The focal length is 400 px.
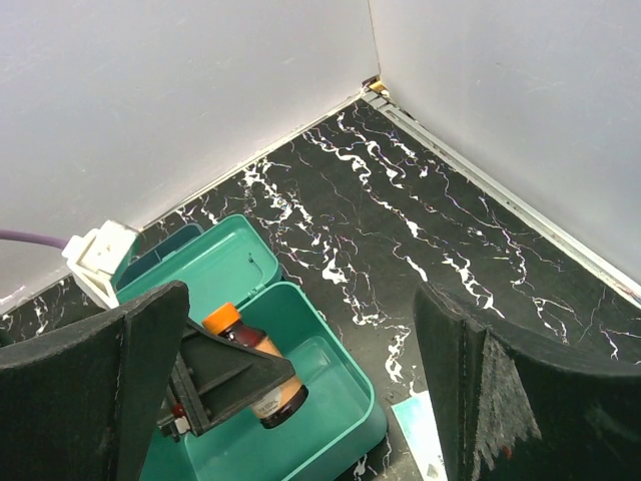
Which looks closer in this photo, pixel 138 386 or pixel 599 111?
pixel 138 386

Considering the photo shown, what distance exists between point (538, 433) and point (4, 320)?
2.673 ft

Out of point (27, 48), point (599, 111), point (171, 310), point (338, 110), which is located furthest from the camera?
point (338, 110)

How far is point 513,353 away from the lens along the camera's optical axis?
0.079 metres

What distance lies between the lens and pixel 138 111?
1.932ft

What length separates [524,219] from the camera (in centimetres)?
50.2

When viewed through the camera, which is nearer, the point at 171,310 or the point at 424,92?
the point at 171,310

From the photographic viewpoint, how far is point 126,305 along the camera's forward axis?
11.4cm

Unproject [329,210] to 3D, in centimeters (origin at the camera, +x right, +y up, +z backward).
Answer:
(1.2, 5.0, -59.5)

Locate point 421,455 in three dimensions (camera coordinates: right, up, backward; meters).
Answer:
(0.098, -0.207, -0.384)

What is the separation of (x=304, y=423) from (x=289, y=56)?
0.552m

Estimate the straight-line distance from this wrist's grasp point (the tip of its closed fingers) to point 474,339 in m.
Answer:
0.071

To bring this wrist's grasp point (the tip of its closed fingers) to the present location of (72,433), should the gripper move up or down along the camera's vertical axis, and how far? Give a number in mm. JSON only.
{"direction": "down", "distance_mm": 20}

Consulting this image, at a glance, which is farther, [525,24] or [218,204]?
[218,204]

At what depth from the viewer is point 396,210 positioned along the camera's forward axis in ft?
1.843

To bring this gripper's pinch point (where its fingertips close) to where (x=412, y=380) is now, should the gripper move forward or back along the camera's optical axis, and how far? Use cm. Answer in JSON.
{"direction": "forward", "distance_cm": 27.8}

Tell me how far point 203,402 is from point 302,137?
21.18 inches

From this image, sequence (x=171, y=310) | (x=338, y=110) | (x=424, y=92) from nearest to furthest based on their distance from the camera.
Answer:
(x=171, y=310) → (x=424, y=92) → (x=338, y=110)

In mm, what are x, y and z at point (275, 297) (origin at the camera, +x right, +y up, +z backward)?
(-46, -54, -403)

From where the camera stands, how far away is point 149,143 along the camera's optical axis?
2.057 feet

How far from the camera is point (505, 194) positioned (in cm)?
54.0

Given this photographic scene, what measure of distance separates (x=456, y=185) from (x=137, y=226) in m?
0.537

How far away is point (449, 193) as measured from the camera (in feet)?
1.818

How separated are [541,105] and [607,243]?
18.0 cm

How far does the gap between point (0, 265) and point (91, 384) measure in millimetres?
726

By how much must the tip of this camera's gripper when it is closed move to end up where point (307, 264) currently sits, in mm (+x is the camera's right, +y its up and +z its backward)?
(-10, -11, -400)

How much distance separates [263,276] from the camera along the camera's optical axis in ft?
1.415
